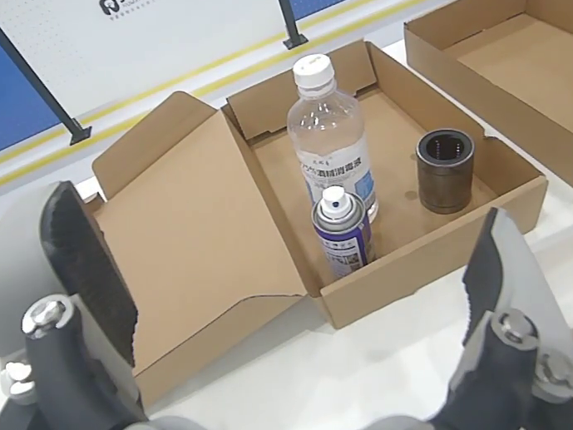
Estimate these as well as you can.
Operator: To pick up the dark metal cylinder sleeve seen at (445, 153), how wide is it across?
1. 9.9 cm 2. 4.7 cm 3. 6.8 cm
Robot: 2
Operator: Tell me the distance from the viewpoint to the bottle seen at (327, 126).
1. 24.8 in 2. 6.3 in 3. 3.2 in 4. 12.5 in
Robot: 4
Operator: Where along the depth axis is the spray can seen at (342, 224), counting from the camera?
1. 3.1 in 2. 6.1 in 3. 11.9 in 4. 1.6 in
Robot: 3
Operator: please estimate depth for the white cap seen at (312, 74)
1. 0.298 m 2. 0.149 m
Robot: 1
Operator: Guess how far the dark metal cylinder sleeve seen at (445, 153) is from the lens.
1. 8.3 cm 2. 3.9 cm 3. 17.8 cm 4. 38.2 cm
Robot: 4
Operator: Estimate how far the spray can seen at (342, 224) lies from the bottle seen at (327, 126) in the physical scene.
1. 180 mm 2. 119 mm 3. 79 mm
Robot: 3
